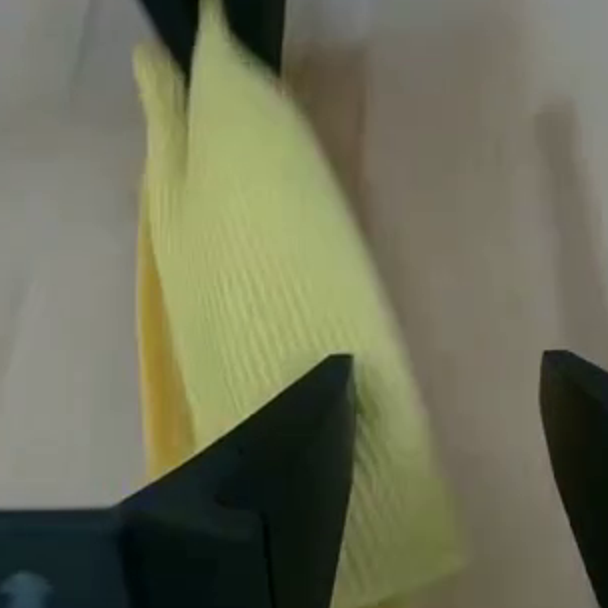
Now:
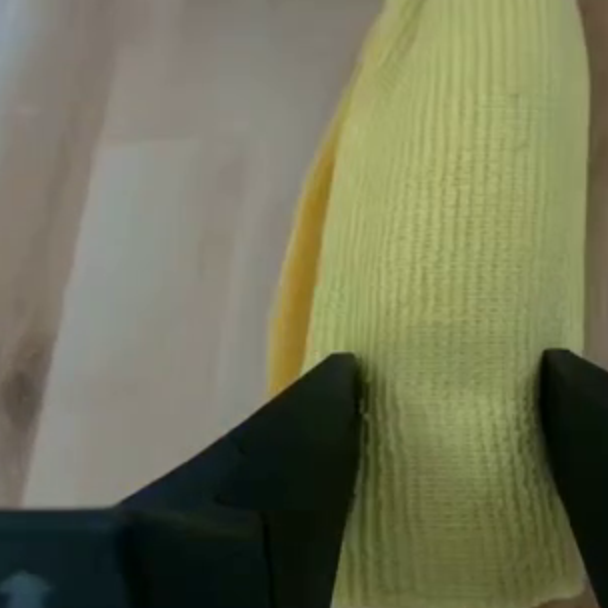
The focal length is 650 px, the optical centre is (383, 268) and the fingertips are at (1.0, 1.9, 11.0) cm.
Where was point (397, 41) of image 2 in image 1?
[171, 176]
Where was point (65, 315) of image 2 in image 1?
out of view
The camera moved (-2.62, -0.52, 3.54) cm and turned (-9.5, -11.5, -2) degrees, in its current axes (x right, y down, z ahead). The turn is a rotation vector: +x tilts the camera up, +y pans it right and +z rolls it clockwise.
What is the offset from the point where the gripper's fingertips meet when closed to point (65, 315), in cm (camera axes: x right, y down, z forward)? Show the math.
Same point in image 1: out of view, so can't triangulate
Depth by eye ≈ 15.2 cm
Right of the camera = (x - centre x) * depth / focal length = (65 - 383) * 15.2 / 650 = -7.4 cm
Down from the camera = (y - centre y) * depth / focal length = (315 - 268) * 15.2 / 650 = 1.1 cm
From the fingertips = (right, down, depth) - fingertips = (-7.4, 1.1, 15.2) - (1.0, 1.9, 11.0) = (-8.4, -0.8, 4.2) cm
Between the fingers? no
